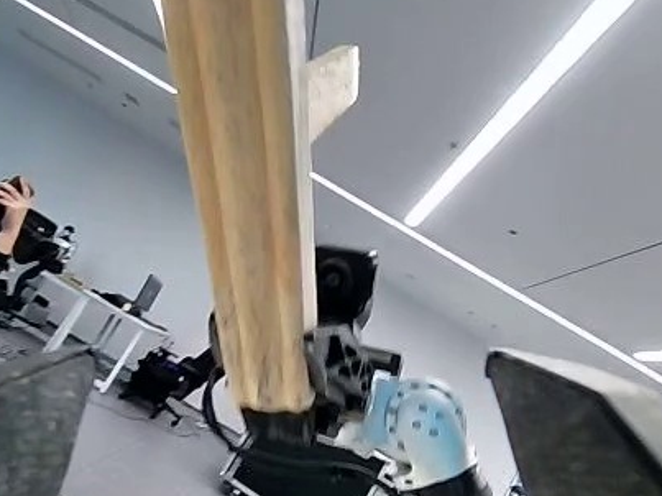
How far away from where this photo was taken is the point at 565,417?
7.2 centimetres

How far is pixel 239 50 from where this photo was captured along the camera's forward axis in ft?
0.48

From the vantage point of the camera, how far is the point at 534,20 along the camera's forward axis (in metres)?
2.05

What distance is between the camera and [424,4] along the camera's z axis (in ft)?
7.28

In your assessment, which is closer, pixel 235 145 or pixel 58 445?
pixel 58 445

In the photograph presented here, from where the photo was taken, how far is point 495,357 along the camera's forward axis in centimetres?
9.4

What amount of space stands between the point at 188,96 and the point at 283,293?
0.231ft

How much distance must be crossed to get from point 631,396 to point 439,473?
276 mm

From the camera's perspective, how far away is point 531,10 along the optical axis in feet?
6.67

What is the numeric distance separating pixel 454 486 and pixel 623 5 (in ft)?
6.41

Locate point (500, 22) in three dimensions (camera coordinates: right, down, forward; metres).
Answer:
(0.636, -0.850, 2.125)

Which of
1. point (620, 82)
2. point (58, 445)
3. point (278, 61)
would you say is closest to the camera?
point (58, 445)

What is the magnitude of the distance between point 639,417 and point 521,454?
2.3 centimetres

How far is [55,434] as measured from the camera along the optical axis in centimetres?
7.0

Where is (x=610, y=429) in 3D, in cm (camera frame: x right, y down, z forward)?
(3.5, 2.3, 6.4)

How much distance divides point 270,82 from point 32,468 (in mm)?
121

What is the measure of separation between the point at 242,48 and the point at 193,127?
2.7 centimetres

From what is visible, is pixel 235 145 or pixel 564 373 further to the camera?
pixel 235 145

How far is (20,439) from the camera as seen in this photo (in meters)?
0.06

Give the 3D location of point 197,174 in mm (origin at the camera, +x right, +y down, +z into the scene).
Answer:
(-43, -23, 162)

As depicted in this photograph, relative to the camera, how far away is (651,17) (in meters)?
1.83

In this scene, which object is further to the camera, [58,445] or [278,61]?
[278,61]

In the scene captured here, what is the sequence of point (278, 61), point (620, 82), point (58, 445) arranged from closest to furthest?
point (58, 445)
point (278, 61)
point (620, 82)
